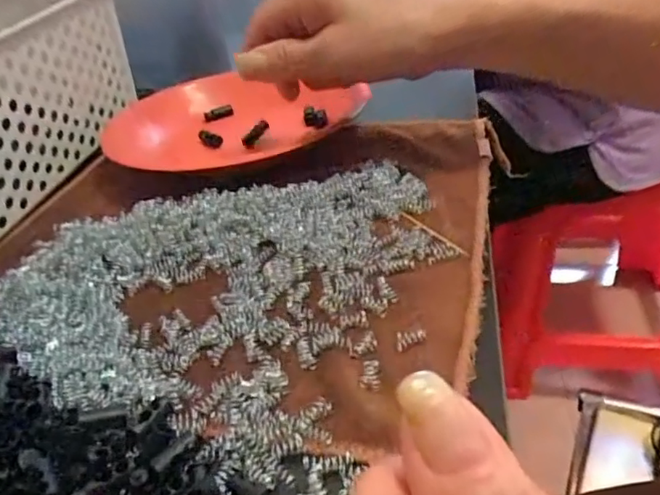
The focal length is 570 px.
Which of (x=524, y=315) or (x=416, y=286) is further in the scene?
(x=524, y=315)

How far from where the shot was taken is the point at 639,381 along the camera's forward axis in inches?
40.83

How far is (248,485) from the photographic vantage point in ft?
0.665

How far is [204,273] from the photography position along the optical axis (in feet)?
1.018

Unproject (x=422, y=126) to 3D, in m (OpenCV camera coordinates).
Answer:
(0.066, -0.087, 0.407)

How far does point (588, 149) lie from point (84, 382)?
697 mm

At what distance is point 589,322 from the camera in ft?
4.479

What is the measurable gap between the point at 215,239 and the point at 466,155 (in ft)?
0.561

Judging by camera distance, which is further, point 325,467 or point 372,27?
point 372,27

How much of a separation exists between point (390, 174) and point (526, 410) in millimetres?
899

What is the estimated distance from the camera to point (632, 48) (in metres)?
0.314

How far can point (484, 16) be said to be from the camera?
1.006 ft

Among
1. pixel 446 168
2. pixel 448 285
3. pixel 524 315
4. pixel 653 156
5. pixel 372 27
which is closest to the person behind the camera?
pixel 448 285

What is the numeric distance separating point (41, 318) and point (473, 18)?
0.897 feet

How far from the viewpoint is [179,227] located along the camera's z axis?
0.330 meters

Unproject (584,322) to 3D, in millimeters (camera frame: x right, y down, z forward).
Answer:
(617, 182, 1373)

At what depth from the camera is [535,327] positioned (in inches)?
43.05

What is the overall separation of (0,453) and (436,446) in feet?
0.580

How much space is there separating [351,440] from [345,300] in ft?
0.253

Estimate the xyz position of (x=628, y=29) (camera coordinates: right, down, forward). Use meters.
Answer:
(0.162, -0.119, 0.309)

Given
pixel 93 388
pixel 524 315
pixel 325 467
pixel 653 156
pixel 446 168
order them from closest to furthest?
1. pixel 325 467
2. pixel 93 388
3. pixel 446 168
4. pixel 653 156
5. pixel 524 315

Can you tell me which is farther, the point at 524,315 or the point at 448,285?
the point at 524,315

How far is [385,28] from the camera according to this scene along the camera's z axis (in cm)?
30.9
